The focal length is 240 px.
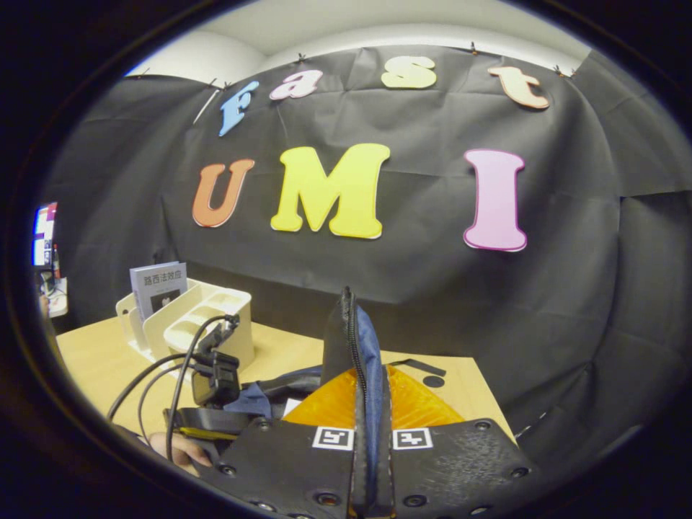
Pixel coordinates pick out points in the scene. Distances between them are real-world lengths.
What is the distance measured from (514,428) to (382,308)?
0.777 meters

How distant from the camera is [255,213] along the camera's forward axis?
75.1 centimetres

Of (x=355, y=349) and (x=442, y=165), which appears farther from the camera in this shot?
(x=442, y=165)

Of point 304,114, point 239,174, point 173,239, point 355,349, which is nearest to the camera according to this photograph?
point 355,349

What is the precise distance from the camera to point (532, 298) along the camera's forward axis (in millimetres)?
476

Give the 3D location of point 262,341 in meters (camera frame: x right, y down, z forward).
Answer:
(-0.261, 0.275, 0.655)

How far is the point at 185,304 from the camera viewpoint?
461 mm

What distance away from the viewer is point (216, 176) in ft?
2.666

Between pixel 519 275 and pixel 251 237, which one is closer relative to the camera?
pixel 519 275

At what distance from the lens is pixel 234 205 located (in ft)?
2.566

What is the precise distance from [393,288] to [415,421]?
1.789 feet

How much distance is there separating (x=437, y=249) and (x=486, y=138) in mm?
397

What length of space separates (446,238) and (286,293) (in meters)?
0.495

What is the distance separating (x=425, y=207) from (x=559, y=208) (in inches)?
14.89

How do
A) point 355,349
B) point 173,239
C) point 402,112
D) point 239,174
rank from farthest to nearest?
point 173,239 > point 239,174 > point 402,112 > point 355,349

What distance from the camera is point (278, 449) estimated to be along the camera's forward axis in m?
0.049

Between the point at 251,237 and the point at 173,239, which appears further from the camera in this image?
the point at 173,239

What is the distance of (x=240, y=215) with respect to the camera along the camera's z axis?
0.770 metres

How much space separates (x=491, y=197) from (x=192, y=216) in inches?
42.26

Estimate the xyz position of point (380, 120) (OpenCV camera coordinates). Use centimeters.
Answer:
(9.2, -49.2, 60.8)

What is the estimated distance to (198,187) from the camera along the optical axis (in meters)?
0.842

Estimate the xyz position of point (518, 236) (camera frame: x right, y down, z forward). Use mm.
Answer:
(413, -75, 462)

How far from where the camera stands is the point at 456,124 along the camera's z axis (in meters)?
0.529
